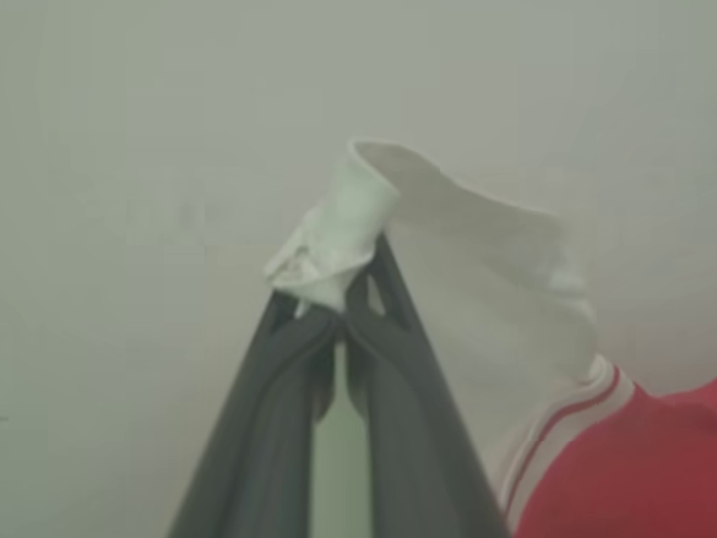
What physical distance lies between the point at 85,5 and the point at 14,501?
0.255 meters

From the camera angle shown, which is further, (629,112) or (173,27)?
(629,112)

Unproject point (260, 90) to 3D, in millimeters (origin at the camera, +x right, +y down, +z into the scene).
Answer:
(-48, -88, 284)

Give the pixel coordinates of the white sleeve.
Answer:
(484, 288)

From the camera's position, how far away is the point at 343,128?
29.6 cm

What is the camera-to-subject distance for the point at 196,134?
0.932ft

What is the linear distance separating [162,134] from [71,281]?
0.085 metres

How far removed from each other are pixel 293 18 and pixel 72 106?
0.367 ft

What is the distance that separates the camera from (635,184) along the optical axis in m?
0.340

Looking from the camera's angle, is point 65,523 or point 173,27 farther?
point 65,523

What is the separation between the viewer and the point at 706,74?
1.079 ft

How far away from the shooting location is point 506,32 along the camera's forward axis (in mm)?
298

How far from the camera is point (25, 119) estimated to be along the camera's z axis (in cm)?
26.8

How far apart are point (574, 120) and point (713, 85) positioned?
0.308 feet

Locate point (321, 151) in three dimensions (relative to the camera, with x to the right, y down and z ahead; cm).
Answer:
(-1.8, -6.0, 29.8)

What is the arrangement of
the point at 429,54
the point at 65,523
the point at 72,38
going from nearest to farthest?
the point at 72,38 < the point at 429,54 < the point at 65,523

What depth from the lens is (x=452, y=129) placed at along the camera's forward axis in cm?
30.7

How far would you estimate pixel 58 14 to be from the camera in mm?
258
